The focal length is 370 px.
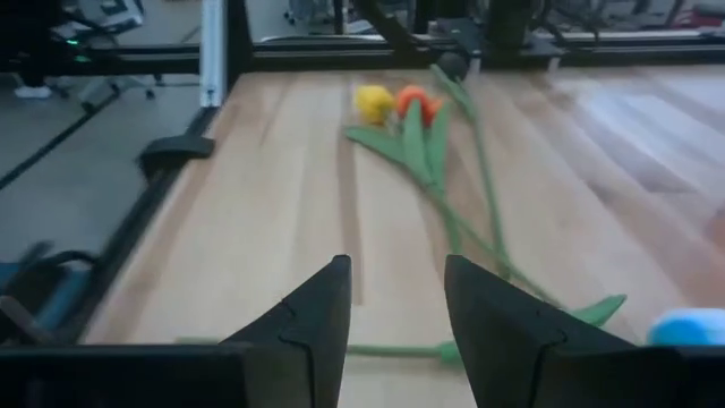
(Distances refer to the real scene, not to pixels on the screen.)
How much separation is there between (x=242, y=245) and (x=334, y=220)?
0.201 ft

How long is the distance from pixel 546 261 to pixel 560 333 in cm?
17.8

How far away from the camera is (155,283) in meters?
0.21

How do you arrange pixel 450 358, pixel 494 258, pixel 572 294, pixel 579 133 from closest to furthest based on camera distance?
pixel 450 358 < pixel 572 294 < pixel 494 258 < pixel 579 133

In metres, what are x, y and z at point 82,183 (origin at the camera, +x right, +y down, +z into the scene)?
(-1.304, -0.106, 1.688)

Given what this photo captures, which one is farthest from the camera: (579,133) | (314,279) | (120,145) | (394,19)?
(120,145)

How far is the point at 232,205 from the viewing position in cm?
26.4

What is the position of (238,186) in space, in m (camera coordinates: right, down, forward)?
(-0.096, -0.015, 0.281)

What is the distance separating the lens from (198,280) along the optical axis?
0.687ft

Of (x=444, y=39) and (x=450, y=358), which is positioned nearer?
(x=450, y=358)

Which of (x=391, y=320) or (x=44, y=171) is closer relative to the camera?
(x=391, y=320)

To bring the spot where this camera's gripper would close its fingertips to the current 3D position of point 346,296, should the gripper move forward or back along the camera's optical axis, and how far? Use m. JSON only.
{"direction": "back", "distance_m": 0.022}

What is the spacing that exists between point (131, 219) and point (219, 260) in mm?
81

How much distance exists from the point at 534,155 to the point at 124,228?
0.32 meters

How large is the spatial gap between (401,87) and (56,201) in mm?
1794

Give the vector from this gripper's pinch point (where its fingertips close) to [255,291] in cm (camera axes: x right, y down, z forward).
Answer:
(-7.0, 2.9, 9.4)

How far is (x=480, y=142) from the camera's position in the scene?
333 millimetres

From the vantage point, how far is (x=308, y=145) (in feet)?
1.08

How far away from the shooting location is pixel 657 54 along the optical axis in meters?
0.50

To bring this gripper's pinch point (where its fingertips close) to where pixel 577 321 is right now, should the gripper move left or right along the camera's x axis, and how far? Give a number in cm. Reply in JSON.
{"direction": "right", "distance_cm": 2.9}

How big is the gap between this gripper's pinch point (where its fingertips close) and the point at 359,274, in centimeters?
10.7

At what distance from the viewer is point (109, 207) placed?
5.075 feet

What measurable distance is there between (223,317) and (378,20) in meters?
0.40

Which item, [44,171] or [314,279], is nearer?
[314,279]

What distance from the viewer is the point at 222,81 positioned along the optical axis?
16.15 inches

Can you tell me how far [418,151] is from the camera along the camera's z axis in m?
0.29

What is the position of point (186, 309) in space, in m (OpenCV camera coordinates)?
(-0.094, 0.055, 0.194)
